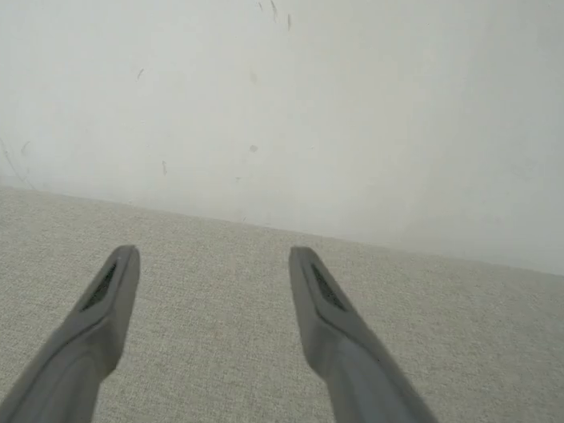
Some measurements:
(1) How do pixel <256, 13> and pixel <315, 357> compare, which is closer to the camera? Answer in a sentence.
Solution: Looking at pixel <256, 13> and pixel <315, 357>, what sits nearer the lens is pixel <315, 357>.
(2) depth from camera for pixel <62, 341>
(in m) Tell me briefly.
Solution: The depth of pixel <62, 341> is 0.071 meters.
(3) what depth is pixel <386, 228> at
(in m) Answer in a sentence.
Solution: The distance between the camera and pixel <386, 228> comes out to 0.546 meters.
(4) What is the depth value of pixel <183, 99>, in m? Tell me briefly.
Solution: Along the camera's viewing axis, pixel <183, 99> is 0.481 meters out.
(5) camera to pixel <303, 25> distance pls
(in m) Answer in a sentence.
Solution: In this image, the depth of pixel <303, 25> is roughly 0.428 meters.
